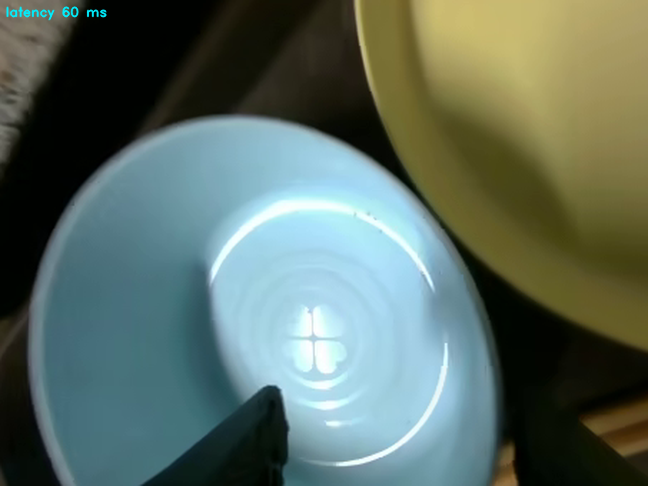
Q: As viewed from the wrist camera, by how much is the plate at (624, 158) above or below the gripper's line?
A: Up: 44 mm
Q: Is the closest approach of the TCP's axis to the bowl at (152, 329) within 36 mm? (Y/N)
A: N
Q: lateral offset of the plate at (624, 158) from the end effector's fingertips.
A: Right: 61 mm
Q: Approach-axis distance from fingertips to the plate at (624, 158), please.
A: 50 mm
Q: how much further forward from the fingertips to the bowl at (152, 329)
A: 45 mm
